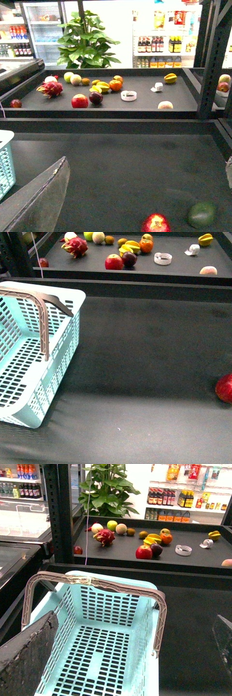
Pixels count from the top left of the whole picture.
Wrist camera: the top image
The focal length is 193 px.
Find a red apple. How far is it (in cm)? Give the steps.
Pixel: (155, 223)
Opposite edges: (143, 222), (167, 222)
Size in pixels = 167 - 143 = 24 px
Actual size ≈ 5.8 cm
Depth = focal length · actual size / size in pixels = 193 · 5.8 / 24 = 46.6 cm
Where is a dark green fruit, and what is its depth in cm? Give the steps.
Pixel: (201, 213)
Opposite edges: (187, 215), (214, 215)
Size in pixels = 214 - 187 = 27 px
Actual size ≈ 6.8 cm
Depth = focal length · actual size / size in pixels = 193 · 6.8 / 27 = 48.6 cm
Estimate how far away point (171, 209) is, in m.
0.560
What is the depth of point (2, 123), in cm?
90.8
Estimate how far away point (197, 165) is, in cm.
70.9
